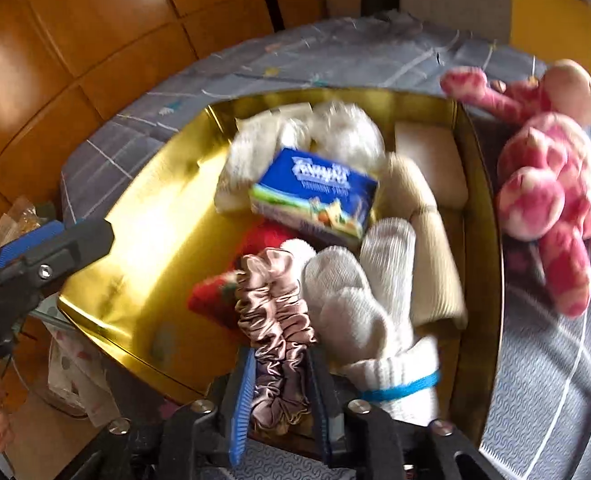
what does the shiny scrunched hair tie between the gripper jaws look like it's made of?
satin or silky fabric

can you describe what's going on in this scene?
a black and blue gripper is reaching into a shiny gold tray holding a mix of small items, like knitted things, a blue box, clear plastic-wrapped stuff and a satiny scrunchie. the tray sits on a grey cloth with pale lines, and a pink plush toy lies off to the right. there's brown panelling in the background.

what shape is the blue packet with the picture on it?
it's a rectangular box.

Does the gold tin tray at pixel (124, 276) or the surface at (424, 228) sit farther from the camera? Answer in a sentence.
The gold tin tray at pixel (124, 276) is further.

